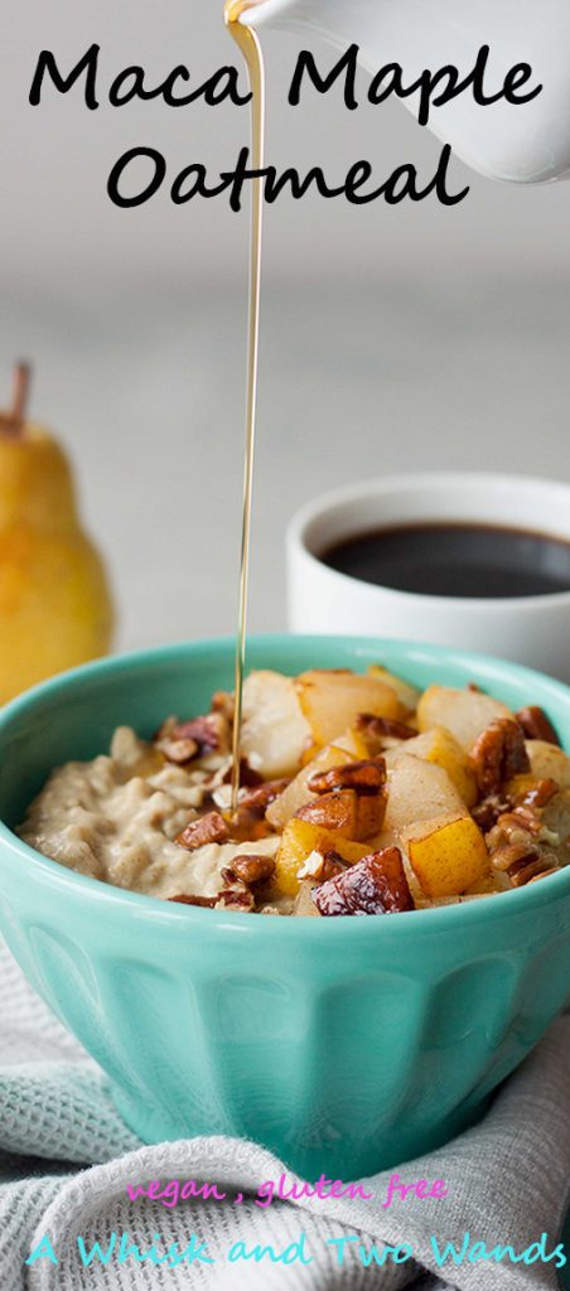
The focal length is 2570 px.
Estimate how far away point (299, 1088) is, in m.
0.526
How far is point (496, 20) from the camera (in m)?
0.529
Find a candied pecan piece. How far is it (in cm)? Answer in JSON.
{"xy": [367, 888], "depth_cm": 51.2}
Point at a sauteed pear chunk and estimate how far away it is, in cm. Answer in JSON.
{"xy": [273, 724], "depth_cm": 60.3}
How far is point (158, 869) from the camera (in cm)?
54.2
